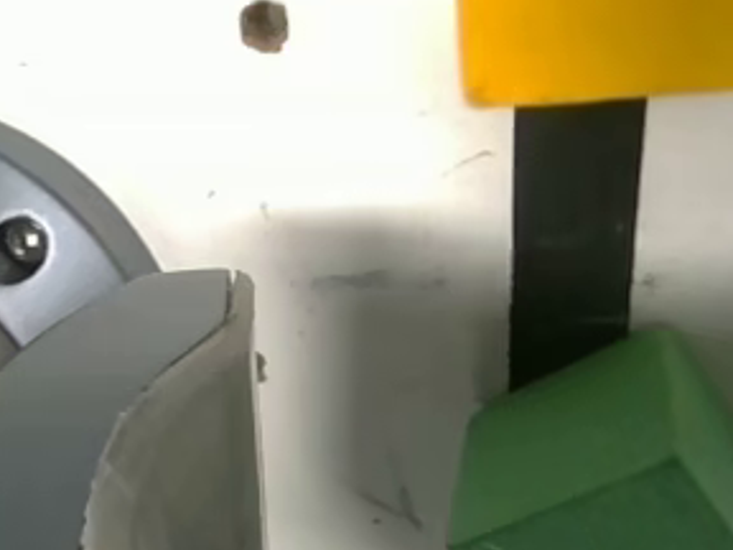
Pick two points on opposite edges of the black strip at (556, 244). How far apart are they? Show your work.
Real size ≈ 2.0 cm
Edge pixels: (513, 244), (635, 246)
Apparent size = √((635 - 513)² + (246 - 244)²) = 122 px
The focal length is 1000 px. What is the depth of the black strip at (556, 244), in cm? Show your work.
Distance from the camera = focal length · real size / apparent size = 1000 · 2.0 / 122 = 16.4 cm
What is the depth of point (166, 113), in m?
0.179
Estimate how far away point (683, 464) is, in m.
0.138
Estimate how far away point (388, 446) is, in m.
0.202
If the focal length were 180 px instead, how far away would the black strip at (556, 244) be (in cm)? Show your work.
Distance from the camera = focal length · real size / apparent size = 180 · 2.0 / 122 = 3.0 cm
